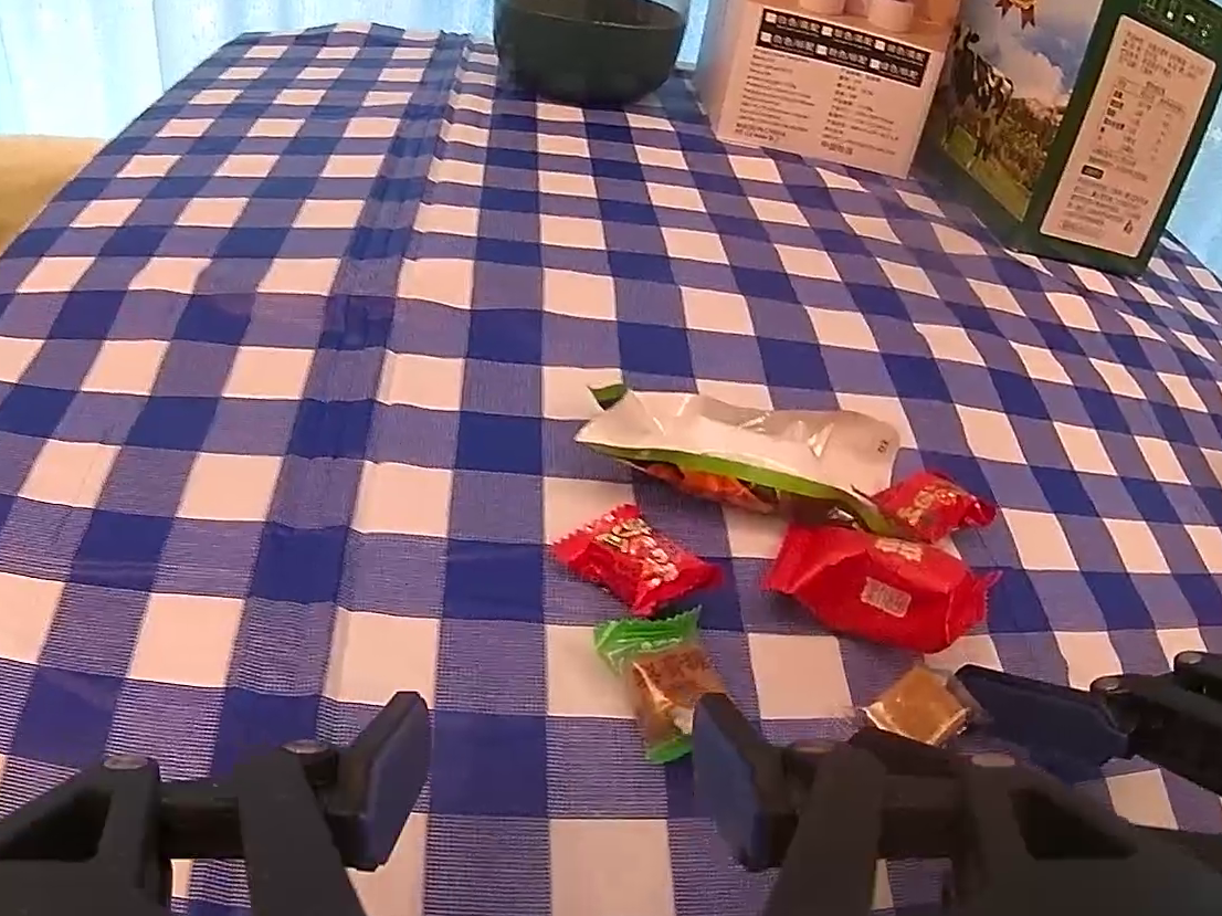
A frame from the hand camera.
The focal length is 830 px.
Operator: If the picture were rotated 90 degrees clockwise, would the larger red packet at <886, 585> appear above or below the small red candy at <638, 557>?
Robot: Below.
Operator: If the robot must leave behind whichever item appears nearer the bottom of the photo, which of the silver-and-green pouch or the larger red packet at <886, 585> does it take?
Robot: The silver-and-green pouch.
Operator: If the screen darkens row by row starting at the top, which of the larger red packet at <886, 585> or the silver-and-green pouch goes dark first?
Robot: The silver-and-green pouch.
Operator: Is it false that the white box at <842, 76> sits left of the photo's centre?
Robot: Yes.
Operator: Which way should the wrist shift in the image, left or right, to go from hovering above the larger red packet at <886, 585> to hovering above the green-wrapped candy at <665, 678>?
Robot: Left.
